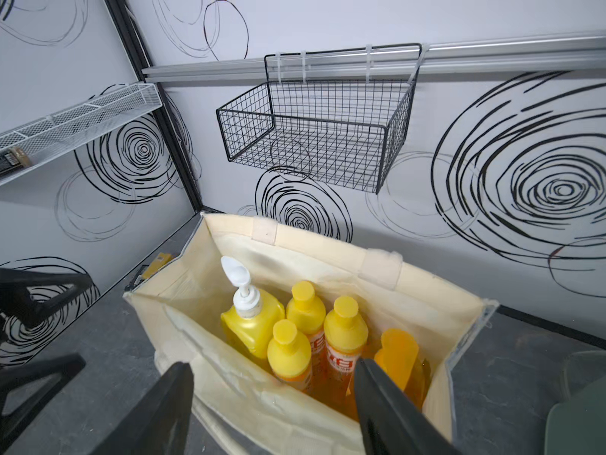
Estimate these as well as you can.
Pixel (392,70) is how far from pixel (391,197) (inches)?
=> approx 9.5 inches
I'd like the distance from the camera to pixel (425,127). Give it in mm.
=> Estimated at 457 millimeters.
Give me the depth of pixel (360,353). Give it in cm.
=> 32.4 centimeters from the camera.
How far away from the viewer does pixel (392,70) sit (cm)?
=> I'd say 38.8 centimeters.
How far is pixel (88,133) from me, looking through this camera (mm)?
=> The depth is 504 millimeters.
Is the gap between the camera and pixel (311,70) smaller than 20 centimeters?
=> no
